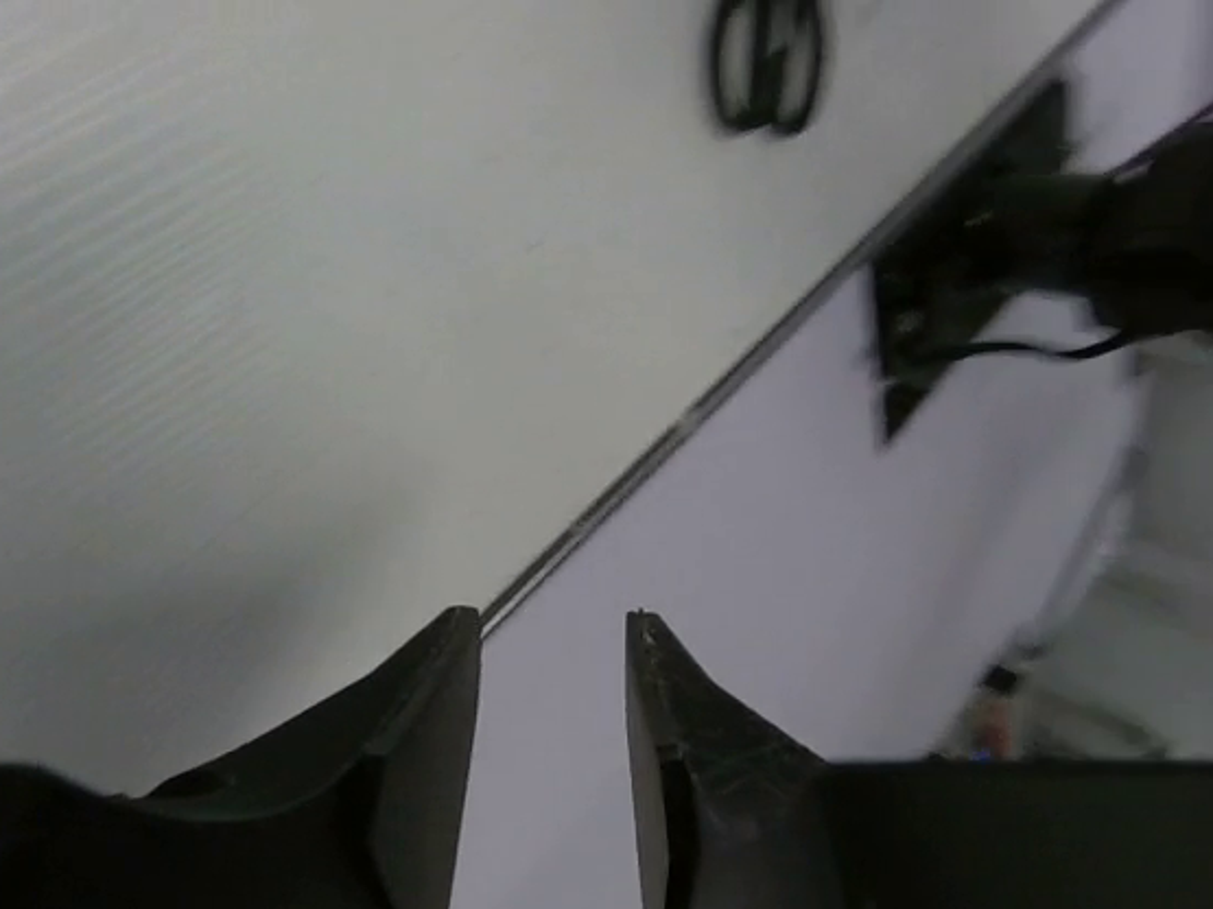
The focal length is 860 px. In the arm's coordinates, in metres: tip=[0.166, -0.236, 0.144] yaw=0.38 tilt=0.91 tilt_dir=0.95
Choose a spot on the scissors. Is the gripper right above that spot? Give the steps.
Scissors: pixel (774, 92)
Going straight down, the gripper lands at: (211, 455)
Offset right in the picture ≈ 0.224 m
Offset up in the picture ≈ 0.091 m
Picture right, in the arm's axes = (cos(yaw), sin(yaw)) = (cos(0.38), sin(0.38)) = (0.929, 0.371)
Picture up, in the arm's axes = (-sin(yaw), cos(yaw)) = (-0.371, 0.929)
Move = offset right × picture right + offset up × picture up = 0.224 × (0.929, 0.371) + 0.091 × (-0.371, 0.929) = (0.174, 0.168) m
New position = tip + move = (0.166, -0.236) + (0.174, 0.168) = (0.340, -0.068) m
Length of the move = √(0.174² + 0.168²) = 0.242 m
Lined up (within 0.02 m)? 0.242 ≥ 0.02, so no
